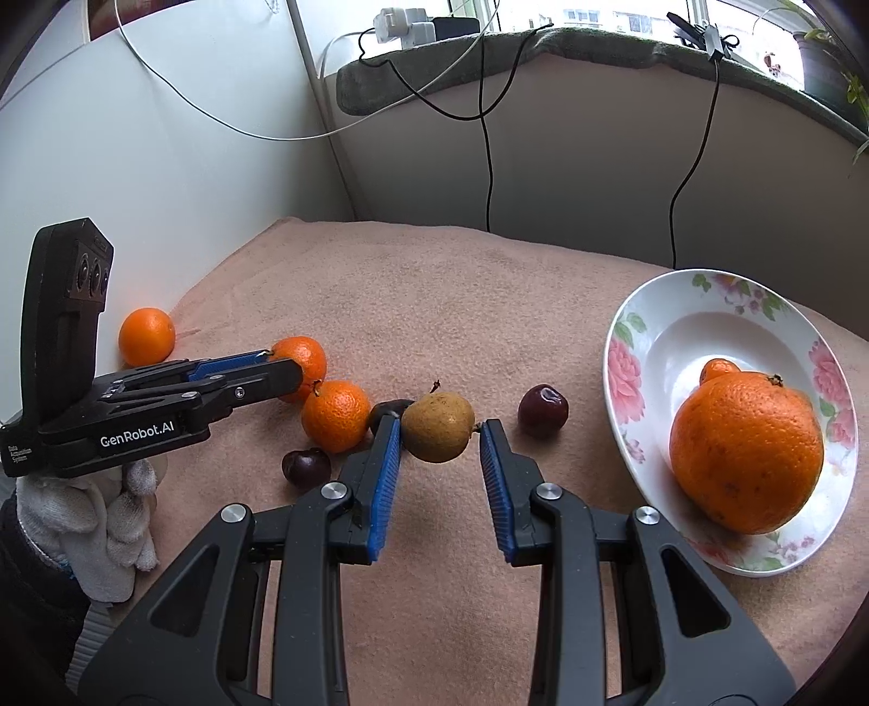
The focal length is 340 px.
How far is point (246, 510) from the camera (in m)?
0.065
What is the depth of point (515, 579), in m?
0.108
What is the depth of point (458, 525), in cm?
13.0
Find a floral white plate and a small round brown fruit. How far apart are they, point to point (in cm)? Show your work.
Floral white plate: pixel (686, 317), depth ≈ 15.8 cm
Small round brown fruit: pixel (439, 422), depth ≈ 11.3 cm
Difference in the image plane ≈ 15.3 cm
Depth difference = 15.8 − 11.3 = 4.5 cm
Total distance = √(difference in the image plane² + depth difference²) = √(15.3² + 4.5²) = 15.9 cm
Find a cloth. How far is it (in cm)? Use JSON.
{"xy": [405, 307], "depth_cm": 23.5}
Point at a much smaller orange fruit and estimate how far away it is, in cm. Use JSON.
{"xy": [336, 410], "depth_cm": 15.3}
